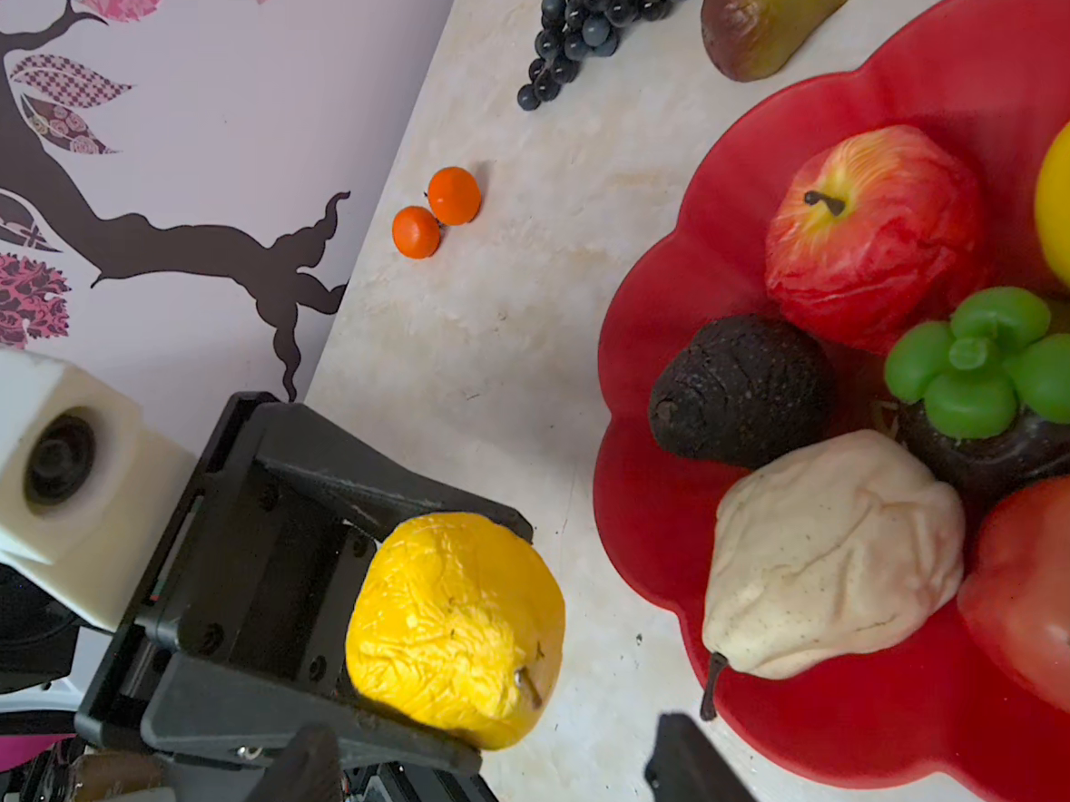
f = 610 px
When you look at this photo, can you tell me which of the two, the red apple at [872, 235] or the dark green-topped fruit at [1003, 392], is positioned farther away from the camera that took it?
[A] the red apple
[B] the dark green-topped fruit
A
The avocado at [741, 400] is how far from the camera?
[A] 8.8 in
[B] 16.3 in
A
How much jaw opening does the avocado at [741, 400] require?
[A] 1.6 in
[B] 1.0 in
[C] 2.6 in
C
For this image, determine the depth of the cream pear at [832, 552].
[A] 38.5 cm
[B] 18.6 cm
B
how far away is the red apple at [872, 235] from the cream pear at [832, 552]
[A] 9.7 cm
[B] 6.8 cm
A
